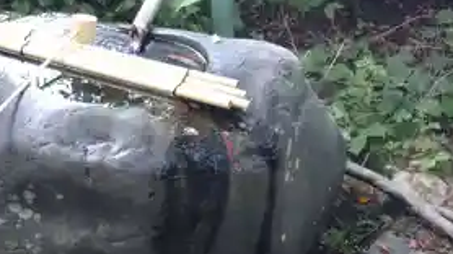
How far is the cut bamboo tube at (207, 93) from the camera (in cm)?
266.2
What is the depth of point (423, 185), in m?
3.72
